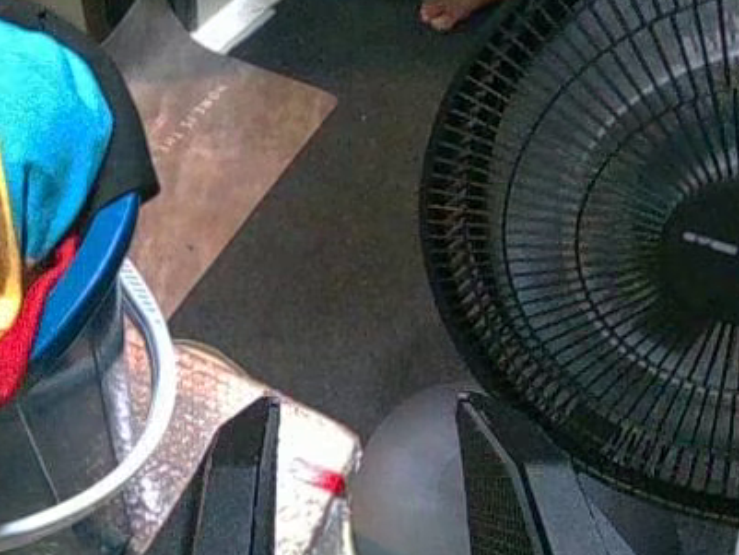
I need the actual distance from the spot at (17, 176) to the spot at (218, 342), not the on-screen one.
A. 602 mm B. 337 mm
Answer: A
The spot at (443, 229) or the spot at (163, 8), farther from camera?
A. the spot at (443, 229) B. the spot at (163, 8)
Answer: B
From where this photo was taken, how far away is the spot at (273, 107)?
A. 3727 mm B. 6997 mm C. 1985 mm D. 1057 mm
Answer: D
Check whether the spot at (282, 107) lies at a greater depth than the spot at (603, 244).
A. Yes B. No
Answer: A
